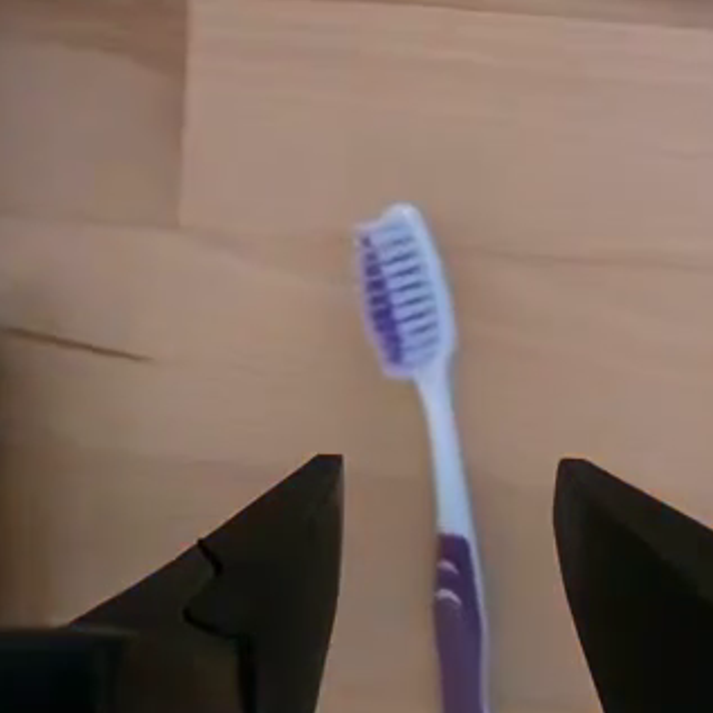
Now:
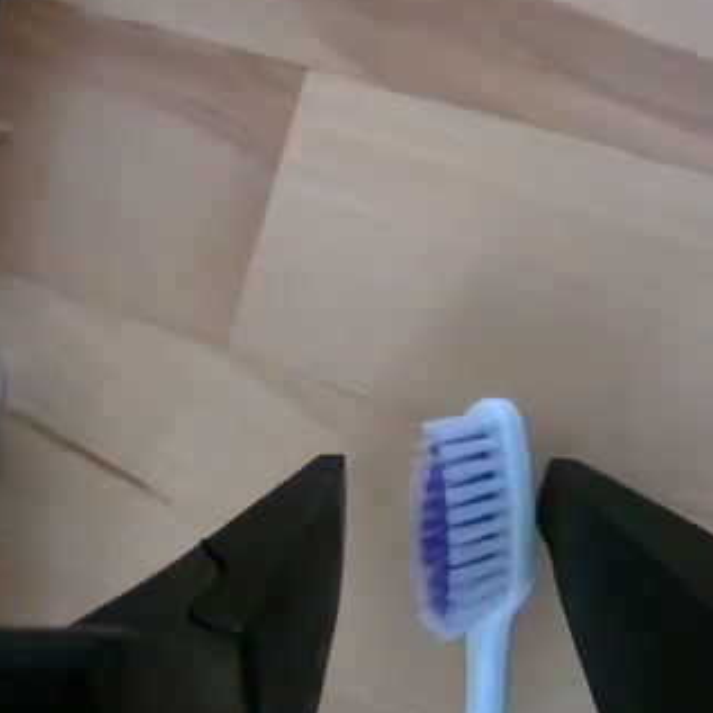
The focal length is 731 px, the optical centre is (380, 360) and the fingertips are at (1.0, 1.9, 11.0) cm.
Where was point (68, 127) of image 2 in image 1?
out of view
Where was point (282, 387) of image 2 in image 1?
[232, 247]
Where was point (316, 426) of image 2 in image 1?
[268, 270]
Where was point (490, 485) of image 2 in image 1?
[410, 262]
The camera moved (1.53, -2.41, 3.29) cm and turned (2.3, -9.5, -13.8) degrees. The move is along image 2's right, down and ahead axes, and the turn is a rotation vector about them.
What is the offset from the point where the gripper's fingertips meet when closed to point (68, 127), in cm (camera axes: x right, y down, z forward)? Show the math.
Same point in image 1: out of view, so can't triangulate
Depth by eye ≈ 11.9 cm
Right of the camera = (x − centre x) × depth / focal length = (68 − 380) × 11.9 / 731 = -5.1 cm
Down from the camera = (y − centre y) × depth / focal length = (127 − 360) × 11.9 / 731 = -3.8 cm
Offset = (right, down, depth) − fingertips = (-5.1, -3.8, 11.9) − (1.0, 1.9, 11.0) = (-6.1, -5.7, 0.9) cm
If I closed now, would that point be between the fingertips? no
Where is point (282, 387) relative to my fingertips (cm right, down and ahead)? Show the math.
Same point in image 1: (232, 247)
Lens distortion: small
Corrected for the turn = (232, 247) rotated by (-2.3, 9.5, 13.8) degrees = (381, 261)
Disparity in y = 261 − 387 = -126 px
Pixels from centre = 261 − 360 = -99 px
Depth = (focal length × move down − pixels from centre × move ahead) / disparity = (731 × (-2.41) − (-99) × 3.29) / (-126) = (-1761.71 − (-325.71)) / (-126) = -1436 / (-126) = 11.4 cm
Right of the camera = (x − centre x) × depth / focal length = (282 − 380) × 11.4 / 731 = -1.5 cm
Down from the camera = (y − centre y) × depth / focal length = (387 − 360) × 11.4 / 731 = 0.4 cm
Offset = (right, down, depth) − fingertips = (-1.5, 0.4, 11.4) − (1.0, 1.9, 11.0) = (-2.5, -1.5, 0.4) cm
If I closed now, would that point be between the fingertips? maybe
